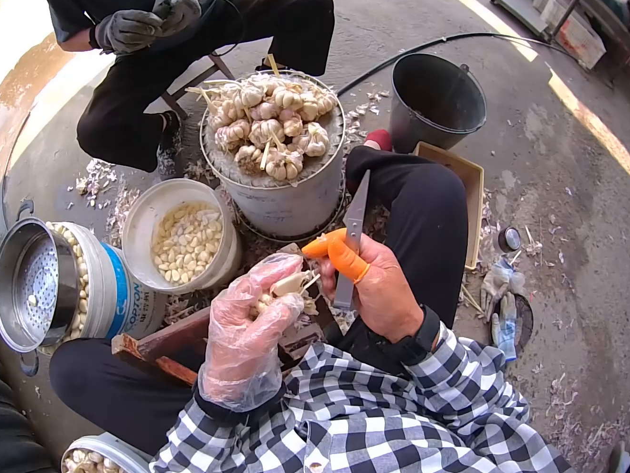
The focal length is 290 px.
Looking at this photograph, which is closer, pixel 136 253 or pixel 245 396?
pixel 245 396

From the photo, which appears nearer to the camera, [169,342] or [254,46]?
[169,342]

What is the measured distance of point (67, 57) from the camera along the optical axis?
101.9 cm

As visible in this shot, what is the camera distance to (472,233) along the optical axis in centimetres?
71.5

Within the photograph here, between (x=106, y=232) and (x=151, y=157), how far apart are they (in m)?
0.35

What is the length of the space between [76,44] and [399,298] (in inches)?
31.51

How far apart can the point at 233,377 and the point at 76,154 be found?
1.20 metres

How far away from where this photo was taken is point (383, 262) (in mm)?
286

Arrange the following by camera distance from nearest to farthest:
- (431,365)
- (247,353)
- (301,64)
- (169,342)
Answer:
(247,353), (431,365), (169,342), (301,64)

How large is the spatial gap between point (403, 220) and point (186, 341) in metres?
0.35

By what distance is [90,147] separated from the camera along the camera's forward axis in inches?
18.99

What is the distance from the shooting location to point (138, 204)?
58.5cm

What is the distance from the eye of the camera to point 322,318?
0.41m

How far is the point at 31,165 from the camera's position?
34.21 inches

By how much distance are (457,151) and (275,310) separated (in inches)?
36.97

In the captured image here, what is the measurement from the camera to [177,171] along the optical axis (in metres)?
0.84

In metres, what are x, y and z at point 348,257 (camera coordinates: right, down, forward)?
(0.032, 0.019, 0.272)

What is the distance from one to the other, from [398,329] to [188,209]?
62.1cm

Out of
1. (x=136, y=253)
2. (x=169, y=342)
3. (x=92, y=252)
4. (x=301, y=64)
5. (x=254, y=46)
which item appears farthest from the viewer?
(x=254, y=46)

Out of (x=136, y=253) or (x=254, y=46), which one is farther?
(x=254, y=46)

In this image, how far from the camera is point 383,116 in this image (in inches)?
35.83

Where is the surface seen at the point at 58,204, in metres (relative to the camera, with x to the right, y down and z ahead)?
(-1.007, -0.135, 0.825)

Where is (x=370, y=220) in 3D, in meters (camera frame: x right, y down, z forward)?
(0.162, -0.046, 0.833)
